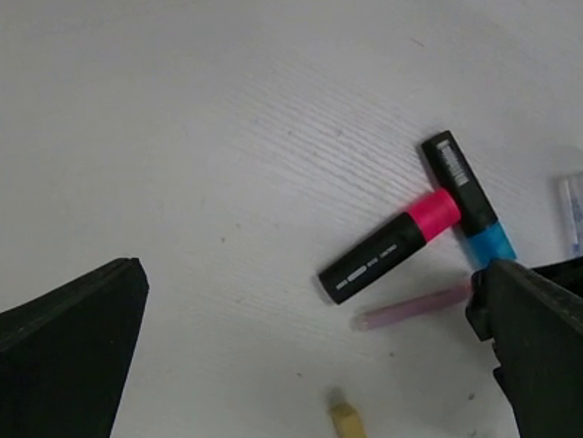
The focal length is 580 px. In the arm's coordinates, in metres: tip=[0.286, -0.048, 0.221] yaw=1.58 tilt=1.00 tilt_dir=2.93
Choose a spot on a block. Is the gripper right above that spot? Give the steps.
Block: at (347, 421)
Spot straight below the gripper: (213, 261)
Error right in the image ≈ 0.081 m
Error up in the image ≈ -0.100 m
Image right, in the arm's axes = (cos(yaw), sin(yaw)) = (cos(1.58), sin(1.58)) = (-0.009, 1.000)
Image up, in the arm's axes = (-sin(yaw), cos(yaw)) = (-1.000, -0.009)
Move = error right × image right + error up × image up = 0.081 × (-0.009, 1.000) + (-0.100) × (-1.000, -0.009) = (0.099, 0.082) m
New position = tip + move = (0.286, -0.048) + (0.099, 0.082) = (0.385, 0.034) m
Distance to move = √(0.099² + 0.082²) = 0.129 m
Lined up (within 0.02 m)? 0.129 ≥ 0.02, so no
